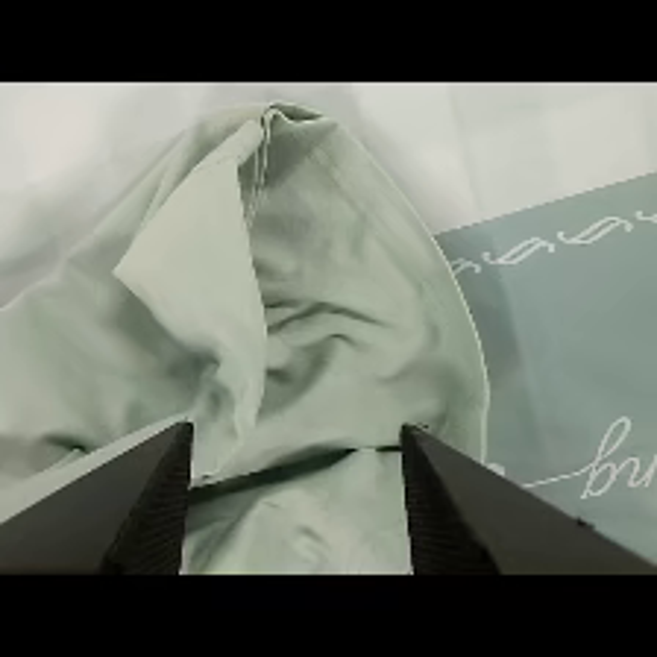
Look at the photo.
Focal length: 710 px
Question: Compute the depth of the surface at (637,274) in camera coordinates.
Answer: 12.9 inches.

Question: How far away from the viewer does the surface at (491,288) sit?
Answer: 13.2 inches.

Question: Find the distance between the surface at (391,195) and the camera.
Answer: 12.6 inches.

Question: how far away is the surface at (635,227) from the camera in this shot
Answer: 12.8 inches.

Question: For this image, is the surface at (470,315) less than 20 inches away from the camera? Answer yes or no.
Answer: Yes.

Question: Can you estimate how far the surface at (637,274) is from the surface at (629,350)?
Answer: 1.4 inches.

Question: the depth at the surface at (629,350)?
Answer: 13.2 inches.

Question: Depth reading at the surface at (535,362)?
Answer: 13.4 inches.

